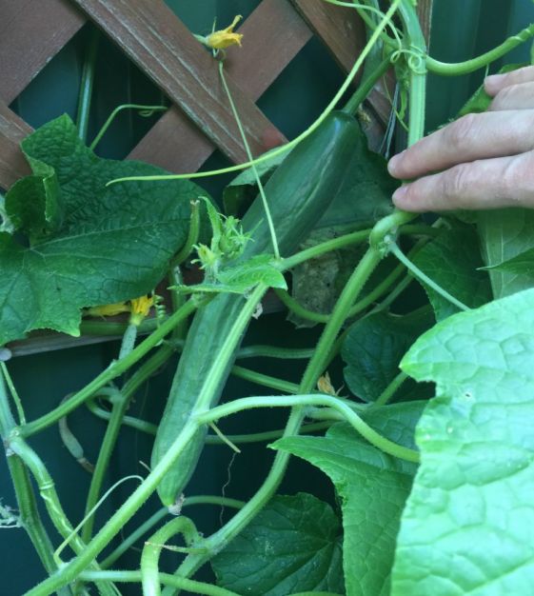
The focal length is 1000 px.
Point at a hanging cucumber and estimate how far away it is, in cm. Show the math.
Pixel: (218, 318)
Edges: (158, 492), (341, 112)
Apparent span = √((341 − 158)² + (492 − 112)²) = 422 px
Real span ≈ 23.2 cm
Depth = focal length × real span / apparent span = 1000 × 23.2 / 422 = 55.0 cm
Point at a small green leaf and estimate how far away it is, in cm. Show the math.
Pixel: (242, 277)
Edges: (175, 288), (278, 269)
Apparent span = √((278 − 175)² + (288 − 269)²) = 105 px
Real span ≈ 4.6 cm
Depth = focal length × real span / apparent span = 1000 × 4.6 / 105 = 43.8 cm
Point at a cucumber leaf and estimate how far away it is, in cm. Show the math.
Pixel: (365, 491)
Edges: (366, 415), (368, 594)
Apparent span = √((368 − 366)² + (594 − 415)²) = 179 px
Real span ≈ 7.4 cm
Depth = focal length × real span / apparent span = 1000 × 7.4 / 179 = 41.3 cm
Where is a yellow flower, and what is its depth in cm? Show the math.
Pixel: (108, 309)
Edges: (86, 312), (128, 307)
Apparent span = √((128 − 86)² + (312 − 307)²) = 42 px
Real span ≈ 2.4 cm
Depth = focal length × real span / apparent span = 1000 × 2.4 / 42 = 57.1 cm
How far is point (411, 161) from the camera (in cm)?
51.0
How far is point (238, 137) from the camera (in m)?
0.594
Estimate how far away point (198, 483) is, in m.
0.679
